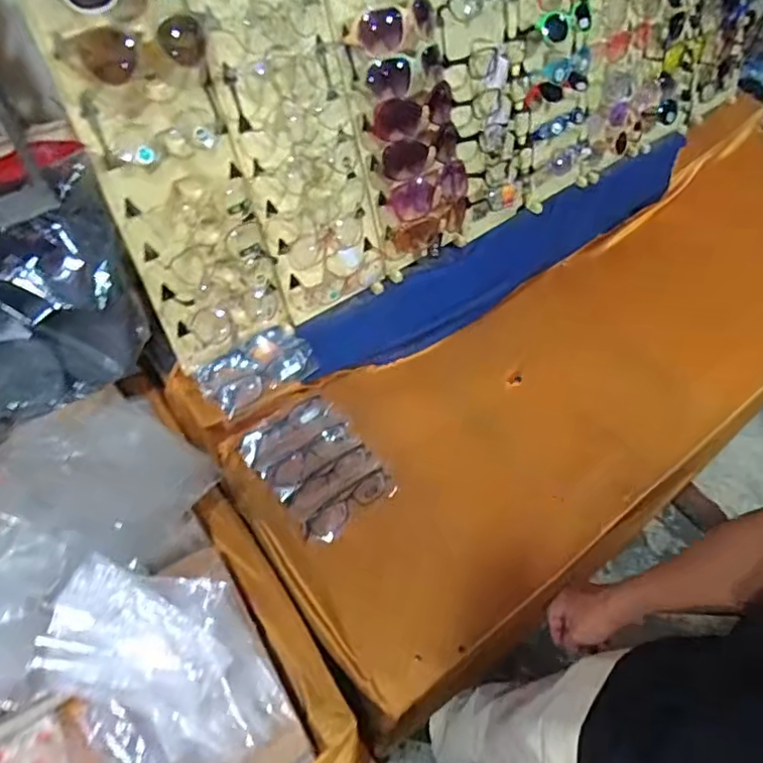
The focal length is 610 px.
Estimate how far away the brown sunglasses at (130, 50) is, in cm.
62.8
